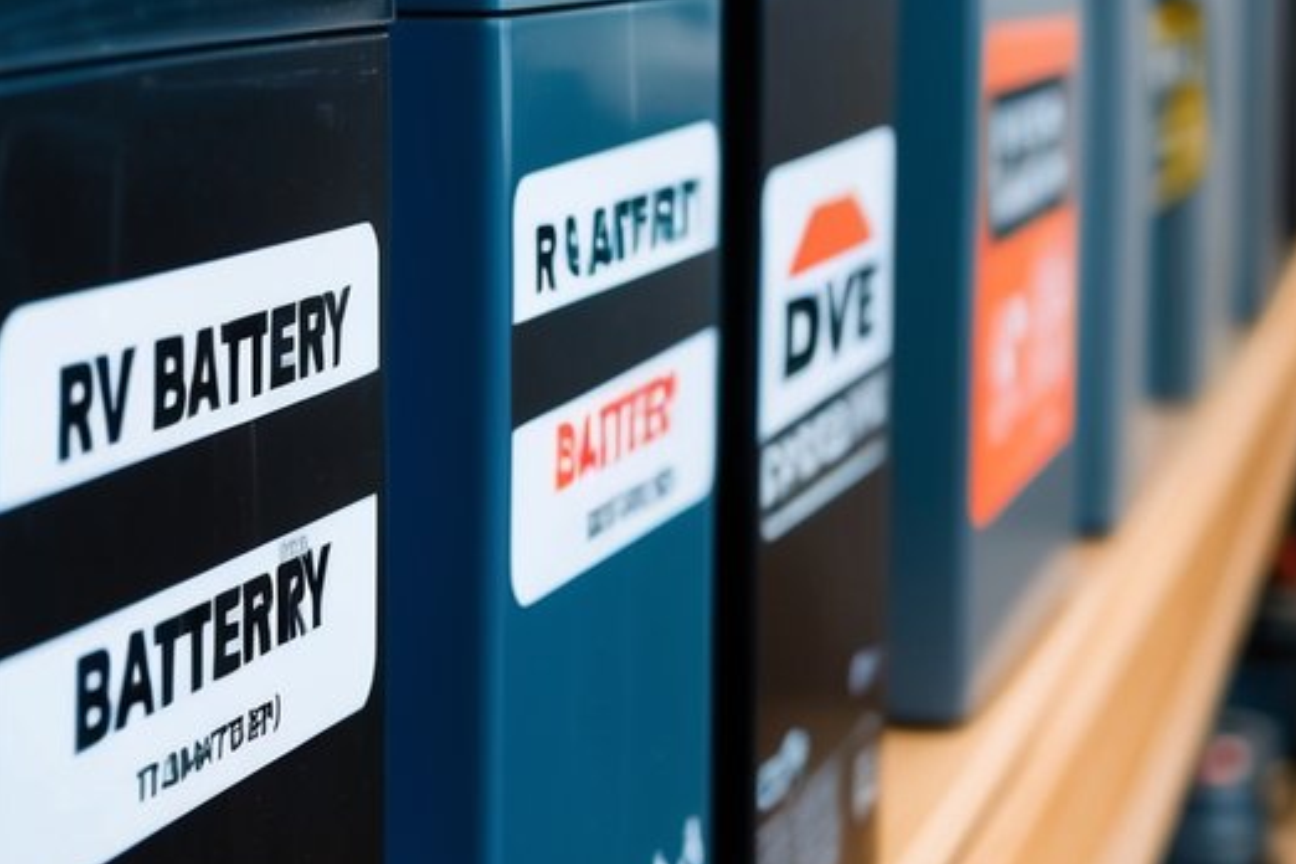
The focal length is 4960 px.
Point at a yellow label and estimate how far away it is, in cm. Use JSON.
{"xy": [1178, 100], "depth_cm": 182.9}
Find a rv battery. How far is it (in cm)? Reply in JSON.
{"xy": [532, 549], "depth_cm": 78.3}
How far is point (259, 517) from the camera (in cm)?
68.1
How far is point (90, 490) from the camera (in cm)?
64.4
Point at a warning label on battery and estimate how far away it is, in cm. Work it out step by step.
Pixel: (1029, 259)
Opposite edges: (999, 520), (1041, 23)
Size in pixels = sqrt((1041 - 999)^2 + (520 - 23)^2) = 499 px
True size: about 12.7 cm
Depth = focal length * true size / size in pixels = 4960 * 12.7 / 499 = 126.2 cm
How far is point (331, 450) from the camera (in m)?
0.698
